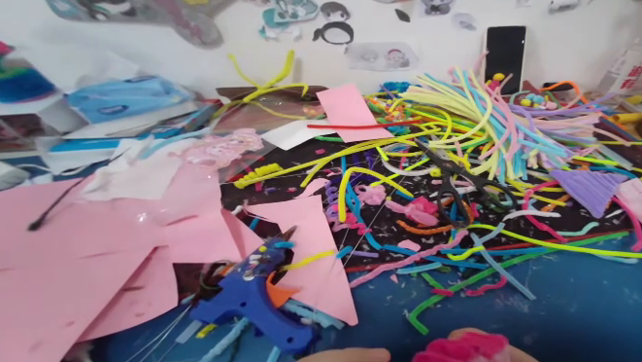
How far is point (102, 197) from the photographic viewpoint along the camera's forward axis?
47.3cm

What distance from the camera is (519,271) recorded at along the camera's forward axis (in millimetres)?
273

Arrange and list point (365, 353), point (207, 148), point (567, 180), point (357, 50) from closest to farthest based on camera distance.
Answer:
point (365, 353) < point (567, 180) < point (207, 148) < point (357, 50)

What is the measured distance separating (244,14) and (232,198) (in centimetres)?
40.0

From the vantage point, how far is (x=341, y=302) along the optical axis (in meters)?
0.289

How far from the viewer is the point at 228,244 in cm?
34.2

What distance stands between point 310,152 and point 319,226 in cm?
17.1

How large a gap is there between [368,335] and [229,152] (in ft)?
1.116

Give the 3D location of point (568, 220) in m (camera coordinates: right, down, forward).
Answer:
(0.285, 0.062, 0.299)

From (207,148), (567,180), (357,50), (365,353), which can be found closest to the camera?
(365,353)

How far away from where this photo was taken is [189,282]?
36.6cm

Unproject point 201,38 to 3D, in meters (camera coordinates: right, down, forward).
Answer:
(-0.190, -0.318, 0.584)

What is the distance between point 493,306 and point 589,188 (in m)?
0.220

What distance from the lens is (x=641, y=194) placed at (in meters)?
0.272

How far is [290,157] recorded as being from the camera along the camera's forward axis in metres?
0.474

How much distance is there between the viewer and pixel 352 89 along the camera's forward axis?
54.9cm

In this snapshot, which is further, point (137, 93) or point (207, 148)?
point (137, 93)

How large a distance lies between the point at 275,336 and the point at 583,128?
1.605ft

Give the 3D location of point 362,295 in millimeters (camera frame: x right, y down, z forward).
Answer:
(41, 145, 300)

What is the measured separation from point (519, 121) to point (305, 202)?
0.319m

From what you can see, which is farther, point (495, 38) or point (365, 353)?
point (495, 38)

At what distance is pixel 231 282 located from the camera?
31.3 centimetres
